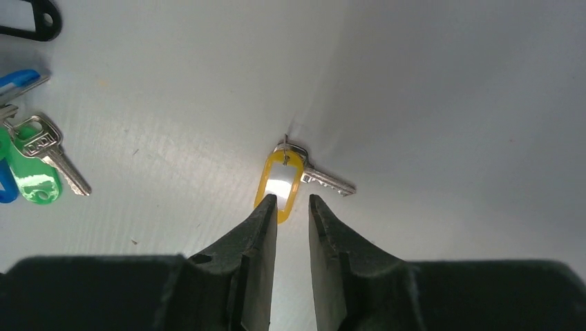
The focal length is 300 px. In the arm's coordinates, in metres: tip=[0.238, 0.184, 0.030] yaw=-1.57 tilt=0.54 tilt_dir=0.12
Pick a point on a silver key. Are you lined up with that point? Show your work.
Silver key: pixel (39, 147)
Where the gripper would land: (294, 184)
Error right in the image ~ -0.148 m
Error up in the image ~ 0.018 m
Image right, in the arm's axes = (cos(yaw), sin(yaw)) = (cos(-1.57), sin(-1.57)) = (0.001, -1.000)
Image up, in the arm's axes = (-sin(yaw), cos(yaw)) = (1.000, 0.001)
Move = error right * image right + error up * image up = -0.148 * (0.001, -1.000) + 0.018 * (1.000, 0.001) = (0.018, 0.148) m
Goal = tip + move = (0.238, 0.184) + (0.018, 0.148) = (0.256, 0.332) m
Distance to move = sqrt(0.018**2 + 0.148**2) = 0.149 m
Lined up (within 0.02 m)? 0.149 >= 0.02, so no
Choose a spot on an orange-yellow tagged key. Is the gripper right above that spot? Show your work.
Orange-yellow tagged key: pixel (281, 172)
Where the gripper would land: (294, 184)
Error right in the image ~ -0.008 m
Error up in the image ~ 0.006 m
Image right, in the arm's axes = (cos(yaw), sin(yaw)) = (cos(-1.57), sin(-1.57)) = (0.001, -1.000)
Image up, in the arm's axes = (-sin(yaw), cos(yaw)) = (1.000, 0.001)
Move = error right * image right + error up * image up = -0.008 * (0.001, -1.000) + 0.006 * (1.000, 0.001) = (0.006, 0.008) m
Goal = tip + move = (0.238, 0.184) + (0.006, 0.008) = (0.244, 0.192) m
Distance to move = sqrt(0.006**2 + 0.008**2) = 0.010 m
Lined up (within 0.02 m)? 0.010 < 0.02, so yes
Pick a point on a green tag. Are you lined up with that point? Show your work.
Green tag: pixel (35, 174)
Where the gripper would land: (294, 184)
Error right in the image ~ -0.155 m
Error up in the image ~ 0.002 m
Image right, in the arm's axes = (cos(yaw), sin(yaw)) = (cos(-1.57), sin(-1.57)) = (0.001, -1.000)
Image up, in the arm's axes = (-sin(yaw), cos(yaw)) = (1.000, 0.001)
Move = error right * image right + error up * image up = -0.155 * (0.001, -1.000) + 0.002 * (1.000, 0.001) = (0.002, 0.155) m
Goal = tip + move = (0.238, 0.184) + (0.002, 0.155) = (0.240, 0.339) m
Distance to move = sqrt(0.002**2 + 0.155**2) = 0.155 m
Lined up (within 0.02 m)? 0.155 >= 0.02, so no
